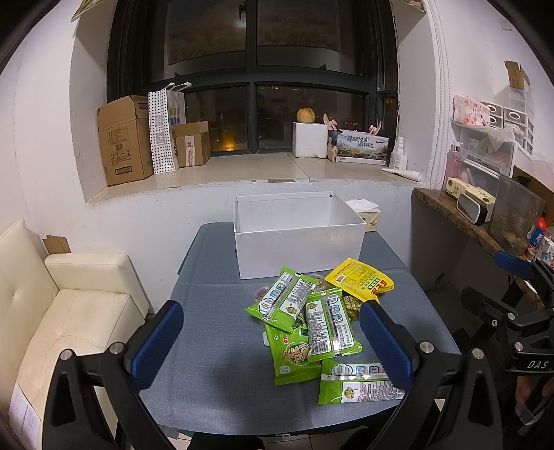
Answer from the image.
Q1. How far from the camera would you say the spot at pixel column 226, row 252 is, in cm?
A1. 54.9 cm

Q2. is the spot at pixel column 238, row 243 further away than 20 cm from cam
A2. Yep

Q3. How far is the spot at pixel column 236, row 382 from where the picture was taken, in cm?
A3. 25.1 cm

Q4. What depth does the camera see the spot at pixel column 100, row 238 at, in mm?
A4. 693 mm

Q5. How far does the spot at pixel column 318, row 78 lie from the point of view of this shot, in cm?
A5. 97.9 cm

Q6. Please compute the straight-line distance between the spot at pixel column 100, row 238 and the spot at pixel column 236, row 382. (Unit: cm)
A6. 85.8 cm

